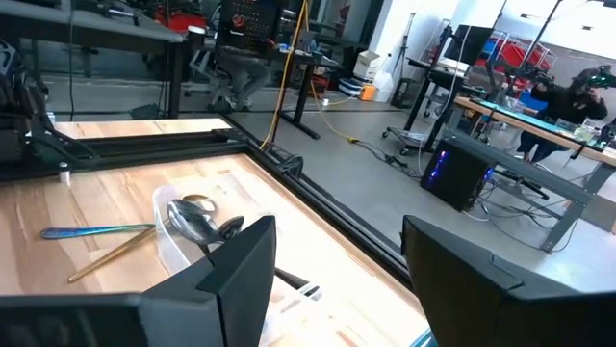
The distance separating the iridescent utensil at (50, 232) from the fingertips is 398mm.
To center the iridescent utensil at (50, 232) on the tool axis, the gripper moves 312mm to the left and 132mm down.
